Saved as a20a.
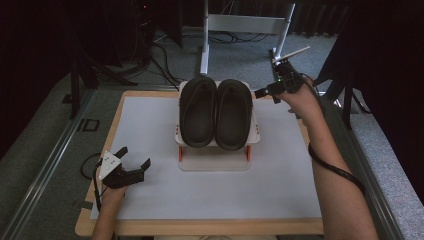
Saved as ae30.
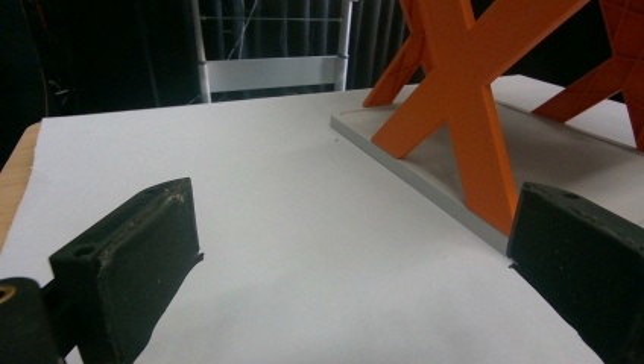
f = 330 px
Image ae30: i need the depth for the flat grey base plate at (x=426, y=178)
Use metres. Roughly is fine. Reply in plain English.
Depth: 0.24 m.
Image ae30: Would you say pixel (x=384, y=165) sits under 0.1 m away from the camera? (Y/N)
N
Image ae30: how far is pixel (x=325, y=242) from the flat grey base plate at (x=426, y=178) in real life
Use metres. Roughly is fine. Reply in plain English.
Approximately 0.10 m.
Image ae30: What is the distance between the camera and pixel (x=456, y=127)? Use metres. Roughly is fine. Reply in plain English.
0.20 m, roughly.
